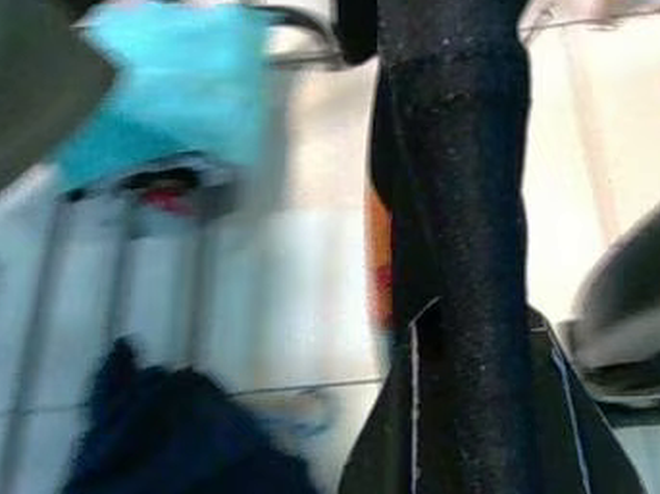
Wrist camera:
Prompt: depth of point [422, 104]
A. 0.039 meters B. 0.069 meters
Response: B

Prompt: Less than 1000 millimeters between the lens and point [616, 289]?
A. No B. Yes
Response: B

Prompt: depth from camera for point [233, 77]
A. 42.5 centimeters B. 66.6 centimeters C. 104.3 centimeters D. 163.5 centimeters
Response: C

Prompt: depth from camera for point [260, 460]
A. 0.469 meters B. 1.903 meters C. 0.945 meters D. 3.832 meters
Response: C

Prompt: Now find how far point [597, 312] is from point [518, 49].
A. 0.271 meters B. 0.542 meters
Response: B

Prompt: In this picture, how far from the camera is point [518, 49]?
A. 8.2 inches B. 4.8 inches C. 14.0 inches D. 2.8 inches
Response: D

